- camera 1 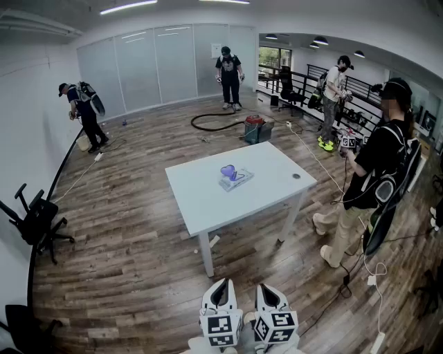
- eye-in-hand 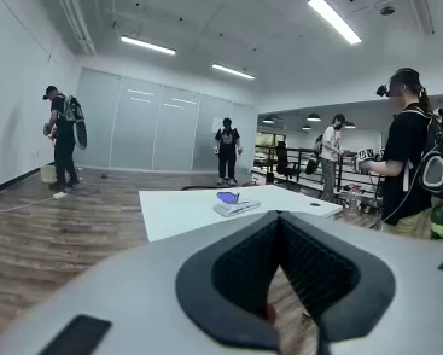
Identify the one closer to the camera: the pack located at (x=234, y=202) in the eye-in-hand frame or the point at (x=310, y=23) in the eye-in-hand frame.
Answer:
the pack located at (x=234, y=202) in the eye-in-hand frame
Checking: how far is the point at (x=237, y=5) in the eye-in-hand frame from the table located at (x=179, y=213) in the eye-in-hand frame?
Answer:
3.65 m
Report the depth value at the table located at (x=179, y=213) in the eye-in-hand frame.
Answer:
0.76 m
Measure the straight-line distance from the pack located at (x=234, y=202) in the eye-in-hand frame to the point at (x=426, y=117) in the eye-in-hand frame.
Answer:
1.04 m
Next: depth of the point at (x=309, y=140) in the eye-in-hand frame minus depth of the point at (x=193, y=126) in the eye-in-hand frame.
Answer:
1.31 m
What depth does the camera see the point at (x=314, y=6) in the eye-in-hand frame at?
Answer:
1.27 m
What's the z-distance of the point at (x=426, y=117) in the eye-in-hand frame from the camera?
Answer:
0.50 m
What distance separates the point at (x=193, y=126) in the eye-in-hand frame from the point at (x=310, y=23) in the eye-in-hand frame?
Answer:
3.96 m
